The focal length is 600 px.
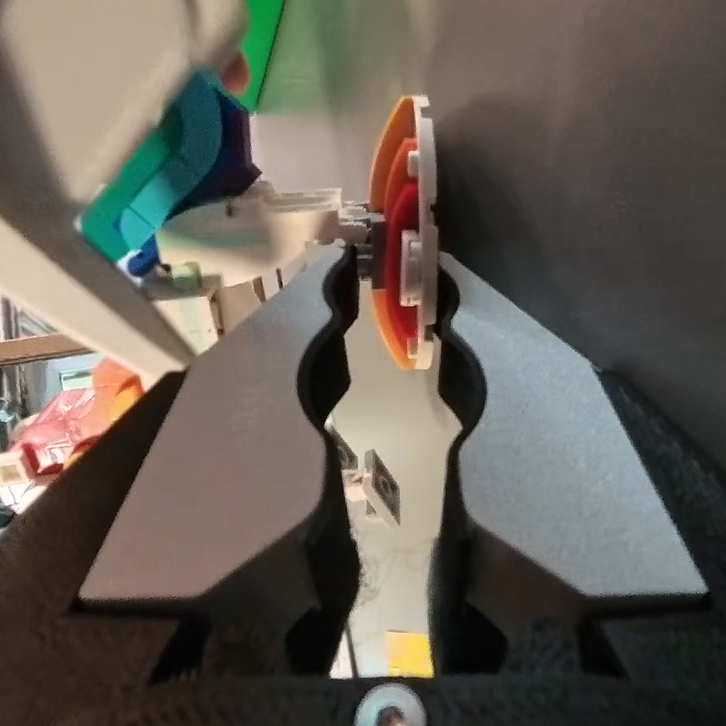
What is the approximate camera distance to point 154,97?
95 mm

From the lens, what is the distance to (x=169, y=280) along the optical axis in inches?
5.44

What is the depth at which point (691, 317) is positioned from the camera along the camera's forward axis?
0.257ft

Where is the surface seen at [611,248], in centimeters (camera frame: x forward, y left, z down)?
(9.1, -3.9, -1.8)

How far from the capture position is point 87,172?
99 mm

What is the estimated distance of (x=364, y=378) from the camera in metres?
0.270

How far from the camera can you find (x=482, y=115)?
123mm

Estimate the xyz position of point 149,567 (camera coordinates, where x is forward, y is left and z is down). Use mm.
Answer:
(70, 23, 22)

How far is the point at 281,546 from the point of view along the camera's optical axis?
0.071 meters

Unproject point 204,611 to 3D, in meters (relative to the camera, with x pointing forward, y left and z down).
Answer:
(0.066, 0.016, 0.026)

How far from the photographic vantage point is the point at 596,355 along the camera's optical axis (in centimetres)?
10.1

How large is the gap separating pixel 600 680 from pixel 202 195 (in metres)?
0.119

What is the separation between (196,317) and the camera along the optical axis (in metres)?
0.142
